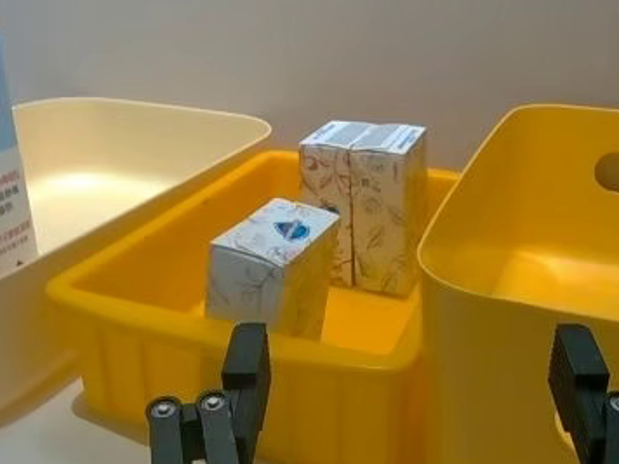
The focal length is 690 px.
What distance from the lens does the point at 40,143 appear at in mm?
645

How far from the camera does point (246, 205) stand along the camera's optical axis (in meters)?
0.486

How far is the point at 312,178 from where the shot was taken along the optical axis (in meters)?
0.439

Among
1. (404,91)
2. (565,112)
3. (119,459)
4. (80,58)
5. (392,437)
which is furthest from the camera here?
(80,58)

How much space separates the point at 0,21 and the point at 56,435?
0.475 meters

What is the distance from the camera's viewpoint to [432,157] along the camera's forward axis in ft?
1.742

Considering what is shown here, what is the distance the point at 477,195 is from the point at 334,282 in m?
0.129

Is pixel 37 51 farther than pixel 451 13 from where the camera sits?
Yes

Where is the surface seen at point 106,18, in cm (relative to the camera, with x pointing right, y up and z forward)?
(-17.9, 19.0, 61.6)

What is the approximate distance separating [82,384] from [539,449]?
226 millimetres

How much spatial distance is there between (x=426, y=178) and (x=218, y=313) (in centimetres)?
21.6

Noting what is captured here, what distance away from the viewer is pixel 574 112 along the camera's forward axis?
0.457 metres

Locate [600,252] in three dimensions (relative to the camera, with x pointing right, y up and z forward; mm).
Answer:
(211, -15, 479)

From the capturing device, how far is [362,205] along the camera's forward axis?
43.0 cm

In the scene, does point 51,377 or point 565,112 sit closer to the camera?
point 51,377

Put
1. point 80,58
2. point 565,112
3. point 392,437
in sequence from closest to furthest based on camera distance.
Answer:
1. point 392,437
2. point 565,112
3. point 80,58

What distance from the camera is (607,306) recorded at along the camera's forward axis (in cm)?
43.8

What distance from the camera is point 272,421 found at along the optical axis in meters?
0.306

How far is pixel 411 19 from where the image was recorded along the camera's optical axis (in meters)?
0.497

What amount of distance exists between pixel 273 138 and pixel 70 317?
301mm

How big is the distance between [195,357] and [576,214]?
306 millimetres

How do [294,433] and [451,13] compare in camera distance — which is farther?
[451,13]

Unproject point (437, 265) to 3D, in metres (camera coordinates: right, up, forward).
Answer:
(0.055, -0.014, 0.293)
